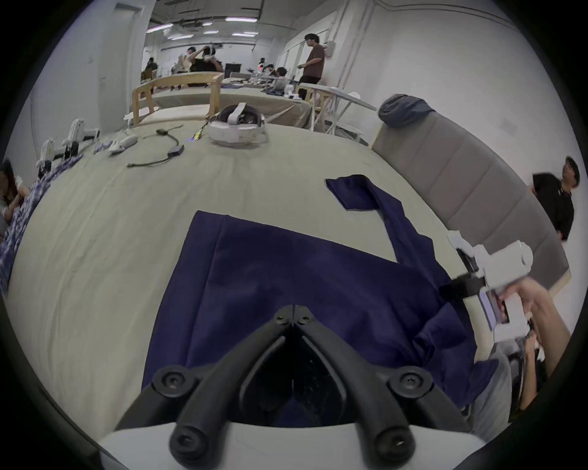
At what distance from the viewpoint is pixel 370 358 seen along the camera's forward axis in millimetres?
178

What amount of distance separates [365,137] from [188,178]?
322.6cm

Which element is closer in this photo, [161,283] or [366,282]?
[161,283]

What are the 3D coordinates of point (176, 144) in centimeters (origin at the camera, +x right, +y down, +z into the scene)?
(-37.4, -29.0, 42.1)

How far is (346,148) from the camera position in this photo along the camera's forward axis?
2.422 feet

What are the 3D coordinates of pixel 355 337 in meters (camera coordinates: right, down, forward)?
(0.080, 0.134, 0.194)

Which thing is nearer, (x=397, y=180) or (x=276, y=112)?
(x=397, y=180)

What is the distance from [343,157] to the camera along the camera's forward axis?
62.1cm

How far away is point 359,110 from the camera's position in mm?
2650

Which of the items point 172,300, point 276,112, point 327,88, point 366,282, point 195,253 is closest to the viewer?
point 172,300

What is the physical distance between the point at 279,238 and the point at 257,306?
0.372 feet

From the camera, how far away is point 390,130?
741mm

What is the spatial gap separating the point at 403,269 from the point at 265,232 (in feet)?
0.883

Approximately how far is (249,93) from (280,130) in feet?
4.358

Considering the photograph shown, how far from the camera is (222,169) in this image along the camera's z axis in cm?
37.0

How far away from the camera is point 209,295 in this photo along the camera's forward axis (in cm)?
18.9

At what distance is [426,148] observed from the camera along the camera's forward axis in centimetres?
57.0

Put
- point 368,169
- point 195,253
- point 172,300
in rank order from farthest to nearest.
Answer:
point 368,169 → point 195,253 → point 172,300

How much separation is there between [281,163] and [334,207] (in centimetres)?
19.8

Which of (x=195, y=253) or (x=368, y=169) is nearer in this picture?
(x=195, y=253)

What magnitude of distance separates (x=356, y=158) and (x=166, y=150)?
2.321 ft

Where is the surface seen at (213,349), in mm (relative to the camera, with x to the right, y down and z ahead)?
(-85, 122, 147)

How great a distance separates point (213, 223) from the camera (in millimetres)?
257
